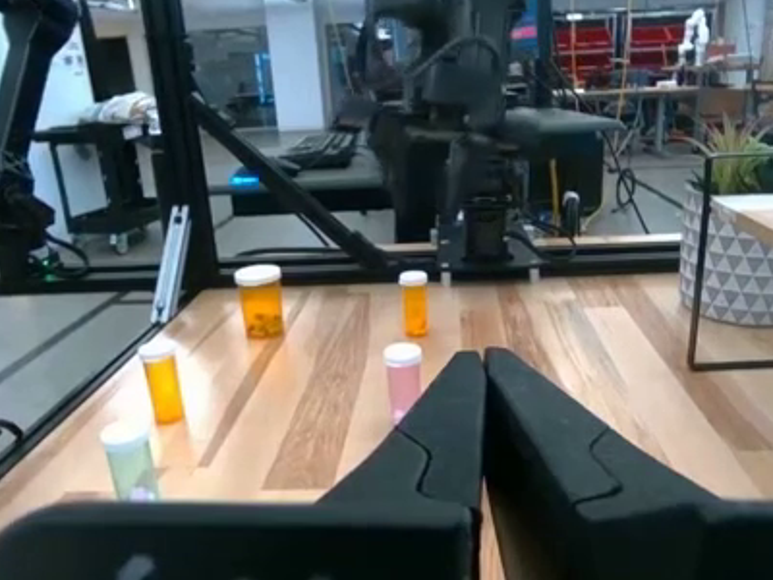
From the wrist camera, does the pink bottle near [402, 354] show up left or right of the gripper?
left

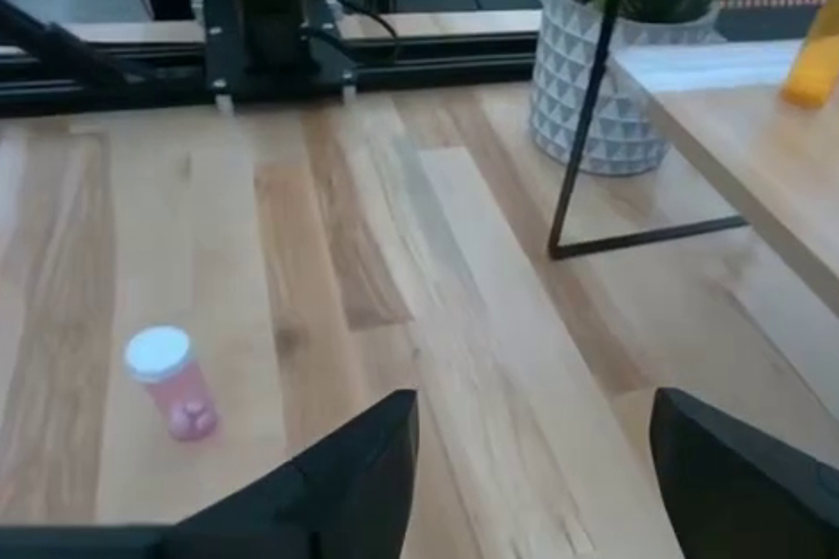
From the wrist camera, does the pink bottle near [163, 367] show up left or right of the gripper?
left

